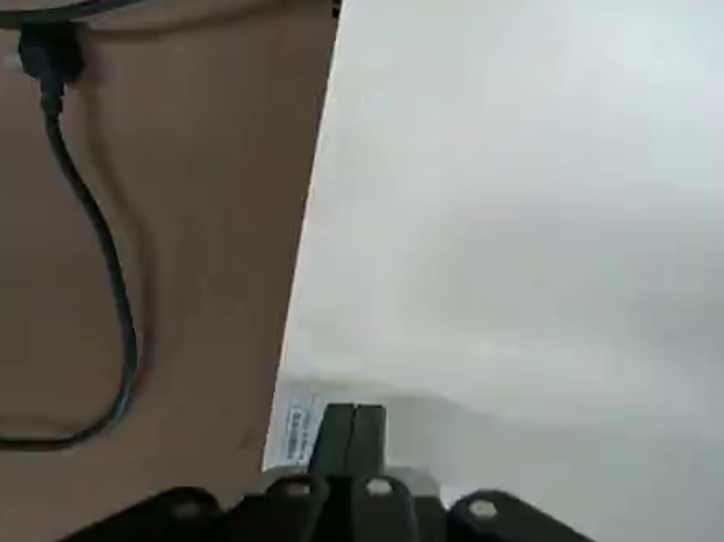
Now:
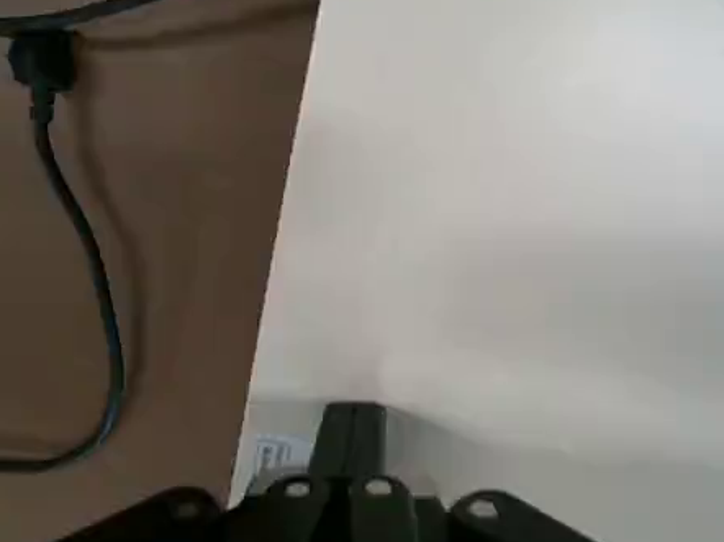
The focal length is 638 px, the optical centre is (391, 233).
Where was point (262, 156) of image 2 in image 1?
[269, 143]
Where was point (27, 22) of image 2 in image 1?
[35, 15]
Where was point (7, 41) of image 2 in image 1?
[16, 34]
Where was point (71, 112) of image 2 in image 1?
[79, 102]
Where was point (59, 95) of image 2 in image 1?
[68, 87]
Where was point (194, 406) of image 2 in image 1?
[206, 386]
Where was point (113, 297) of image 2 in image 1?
[125, 282]
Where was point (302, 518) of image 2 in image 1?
on the gripper
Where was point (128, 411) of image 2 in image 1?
[142, 392]
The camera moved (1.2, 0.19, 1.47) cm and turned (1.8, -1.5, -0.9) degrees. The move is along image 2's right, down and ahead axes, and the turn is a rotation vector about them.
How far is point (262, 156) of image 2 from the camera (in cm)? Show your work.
Match in image 1: (269, 143)
Lens distortion: small
With the camera's turn undone = (269, 143) rotated by (-1.8, 1.5, 0.9) degrees = (288, 162)
Parallax in x = 288 − 262 = 26 px
Pixels from centre = 288 − 391 = -103 px
Depth = (focal length × move right − pixels from centre × move ahead) / parallax = (638 × 1.2 − (-103) × 1.47) / 26 = (765.6 − (-151.41)) / 26 = 917.01 / 26 = 35.3 cm
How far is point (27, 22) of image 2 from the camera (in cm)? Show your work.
Match in image 1: (35, 15)
Lens distortion: small
With the camera's turn undone = (35, 15) rotated by (-1.8, 1.5, 0.9) degrees = (63, 35)
Parallax in x = 63 − 27 = 36 px
Pixels from centre = 63 − 391 = -328 px
Depth = (focal length × move right − pixels from centre × move ahead) / parallax = (638 × 1.2 − (-328) × 1.47) / 36 = (765.6 − (-482.16)) / 36 = 1247.76 / 36 = 34.7 cm
